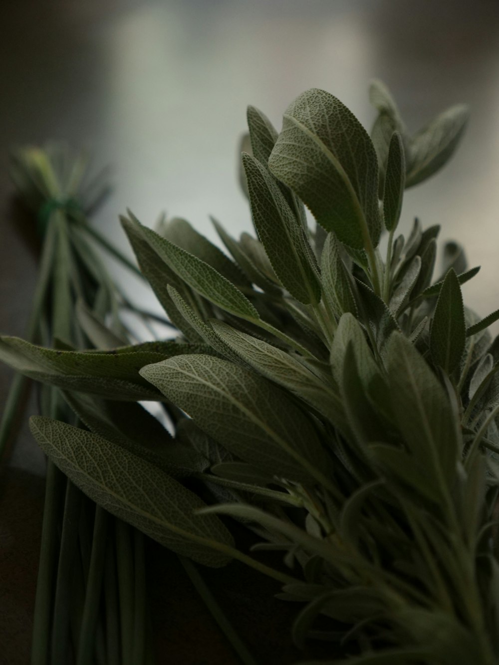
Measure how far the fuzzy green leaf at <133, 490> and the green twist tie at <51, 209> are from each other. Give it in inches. 8.5 inches
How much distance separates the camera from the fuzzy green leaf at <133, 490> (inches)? 11.2 inches
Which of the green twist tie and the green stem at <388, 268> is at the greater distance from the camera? the green twist tie
